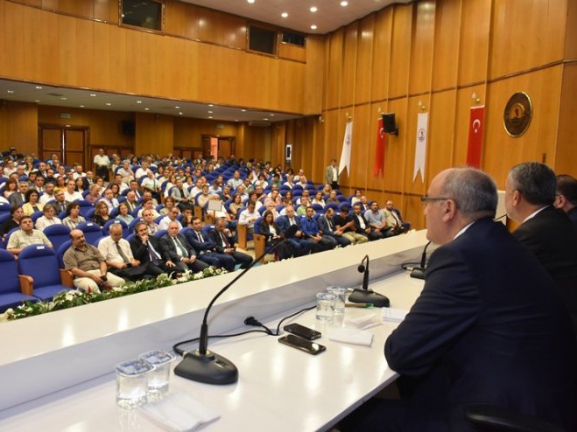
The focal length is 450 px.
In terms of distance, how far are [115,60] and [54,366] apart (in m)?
11.9

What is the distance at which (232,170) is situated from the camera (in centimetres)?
1537

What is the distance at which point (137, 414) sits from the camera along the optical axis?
1354mm

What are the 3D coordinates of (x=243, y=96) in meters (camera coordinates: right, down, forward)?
(-1.39, -3.71, 13.97)

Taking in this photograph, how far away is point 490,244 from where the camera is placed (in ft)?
5.03

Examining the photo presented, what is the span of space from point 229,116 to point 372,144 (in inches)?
281

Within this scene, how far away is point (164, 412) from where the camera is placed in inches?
52.6

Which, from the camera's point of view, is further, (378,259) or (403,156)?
(403,156)

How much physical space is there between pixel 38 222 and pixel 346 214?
558 cm

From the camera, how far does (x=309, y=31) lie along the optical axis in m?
14.8

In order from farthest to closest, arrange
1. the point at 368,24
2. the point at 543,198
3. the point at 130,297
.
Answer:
the point at 368,24
the point at 543,198
the point at 130,297

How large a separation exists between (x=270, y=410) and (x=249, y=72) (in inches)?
537

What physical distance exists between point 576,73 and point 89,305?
838 cm

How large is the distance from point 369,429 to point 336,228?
7.39 meters

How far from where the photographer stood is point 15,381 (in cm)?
133

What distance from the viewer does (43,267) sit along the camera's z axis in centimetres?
483

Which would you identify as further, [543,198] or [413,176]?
[413,176]

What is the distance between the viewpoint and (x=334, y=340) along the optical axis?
78.0 inches

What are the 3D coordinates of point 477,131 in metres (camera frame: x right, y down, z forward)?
(4.07, -1.82, 9.80)

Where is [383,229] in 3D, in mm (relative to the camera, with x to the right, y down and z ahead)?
(1994, 286, 9559)

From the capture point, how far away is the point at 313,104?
49.8ft

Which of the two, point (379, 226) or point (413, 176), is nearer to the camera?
point (379, 226)

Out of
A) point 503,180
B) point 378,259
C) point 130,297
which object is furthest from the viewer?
point 503,180
